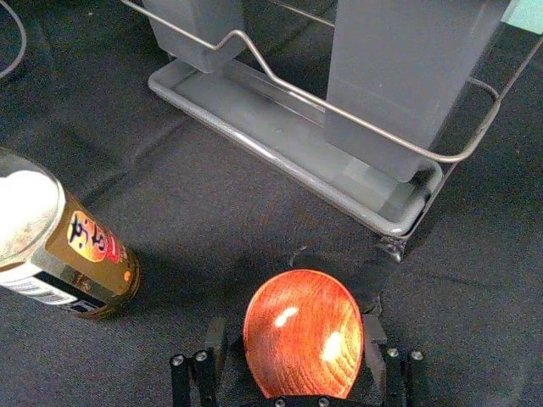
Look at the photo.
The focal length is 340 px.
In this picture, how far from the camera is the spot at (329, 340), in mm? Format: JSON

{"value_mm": 170}

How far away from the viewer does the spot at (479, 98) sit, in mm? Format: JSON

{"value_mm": 274}

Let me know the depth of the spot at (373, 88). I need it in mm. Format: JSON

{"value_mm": 154}

